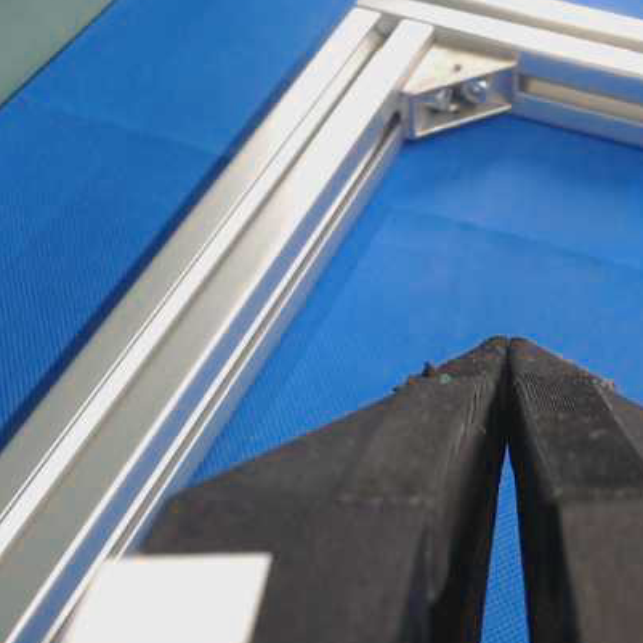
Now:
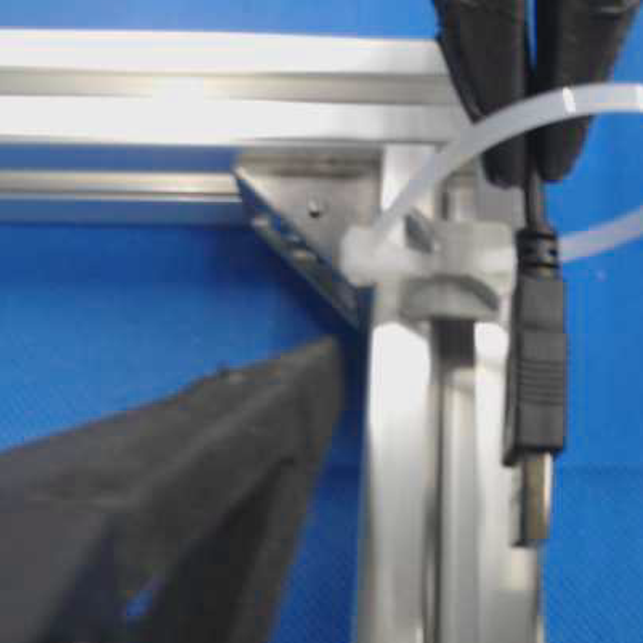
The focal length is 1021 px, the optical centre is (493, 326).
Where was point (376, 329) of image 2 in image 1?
out of view
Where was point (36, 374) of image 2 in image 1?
out of view
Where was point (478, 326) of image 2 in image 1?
out of view
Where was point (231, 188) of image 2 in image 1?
out of view
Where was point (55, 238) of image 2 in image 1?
out of view
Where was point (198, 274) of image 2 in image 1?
out of view
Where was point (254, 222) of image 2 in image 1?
out of view
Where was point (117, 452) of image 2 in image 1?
on the gripper
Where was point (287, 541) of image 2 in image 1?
on the gripper
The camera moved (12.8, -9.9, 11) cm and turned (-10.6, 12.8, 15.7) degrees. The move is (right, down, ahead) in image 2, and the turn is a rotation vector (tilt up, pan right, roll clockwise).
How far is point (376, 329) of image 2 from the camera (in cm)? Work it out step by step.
Match in image 1: out of view, so can't triangulate
Depth by eye ≈ 18.2 cm
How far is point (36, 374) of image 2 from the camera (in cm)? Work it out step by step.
Match in image 1: out of view, so can't triangulate
Depth by eye ≈ 20.4 cm
